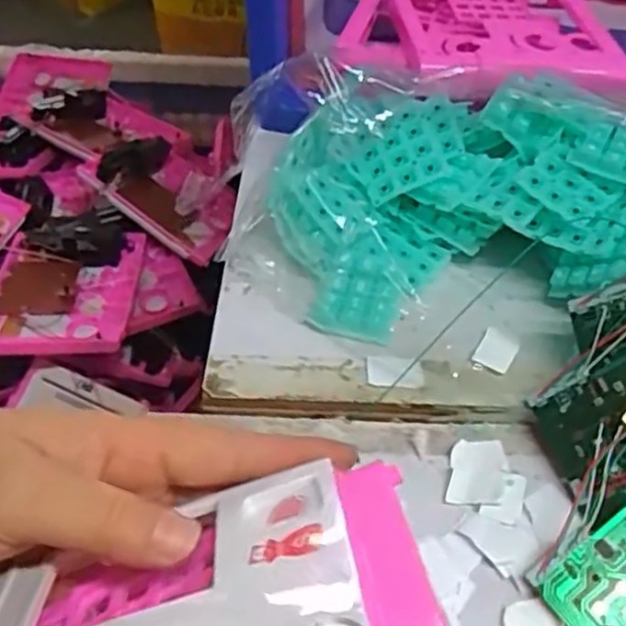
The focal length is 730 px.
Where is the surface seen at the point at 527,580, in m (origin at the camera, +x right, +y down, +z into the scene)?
(0.099, 0.123, 0.327)

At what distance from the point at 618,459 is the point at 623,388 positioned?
35 millimetres

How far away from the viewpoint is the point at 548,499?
36.2 centimetres

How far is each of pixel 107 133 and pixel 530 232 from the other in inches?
26.09

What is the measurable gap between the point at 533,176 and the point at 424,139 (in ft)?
0.230

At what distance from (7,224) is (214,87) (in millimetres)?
465

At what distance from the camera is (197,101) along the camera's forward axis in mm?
1202

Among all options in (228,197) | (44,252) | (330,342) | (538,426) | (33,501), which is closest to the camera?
(33,501)

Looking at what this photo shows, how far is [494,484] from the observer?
0.366 metres

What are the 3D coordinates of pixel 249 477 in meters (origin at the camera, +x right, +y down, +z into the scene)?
(-0.021, 0.057, 0.254)

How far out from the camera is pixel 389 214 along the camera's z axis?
1.501ft

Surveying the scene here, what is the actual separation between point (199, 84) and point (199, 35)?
685mm

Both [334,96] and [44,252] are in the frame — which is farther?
[44,252]

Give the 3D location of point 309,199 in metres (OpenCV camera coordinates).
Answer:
(-0.001, -0.066, 0.432)

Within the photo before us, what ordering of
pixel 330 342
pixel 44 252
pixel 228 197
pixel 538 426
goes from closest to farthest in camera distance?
pixel 538 426 < pixel 330 342 < pixel 44 252 < pixel 228 197

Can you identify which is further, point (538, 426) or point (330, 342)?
point (330, 342)

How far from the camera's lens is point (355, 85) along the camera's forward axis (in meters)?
0.443

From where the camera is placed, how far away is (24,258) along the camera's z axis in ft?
2.501

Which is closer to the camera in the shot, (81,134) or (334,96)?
(334,96)

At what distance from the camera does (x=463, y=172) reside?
443mm

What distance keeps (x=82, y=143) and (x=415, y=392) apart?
2.139ft

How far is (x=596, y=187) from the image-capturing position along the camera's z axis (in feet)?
1.351

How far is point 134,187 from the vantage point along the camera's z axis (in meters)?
0.821
